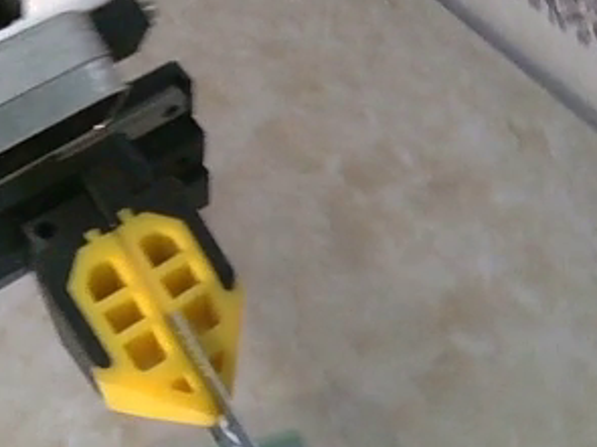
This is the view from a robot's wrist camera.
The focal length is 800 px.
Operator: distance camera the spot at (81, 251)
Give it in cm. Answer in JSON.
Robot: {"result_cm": 22.8}
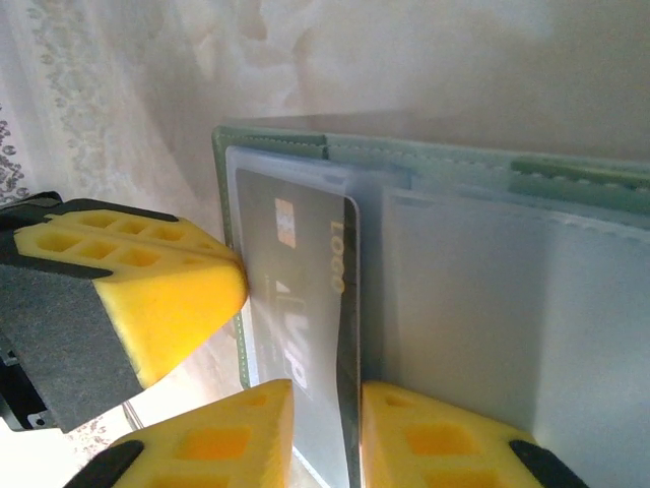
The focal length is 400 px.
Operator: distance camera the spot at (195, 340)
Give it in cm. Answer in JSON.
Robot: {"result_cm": 11.6}
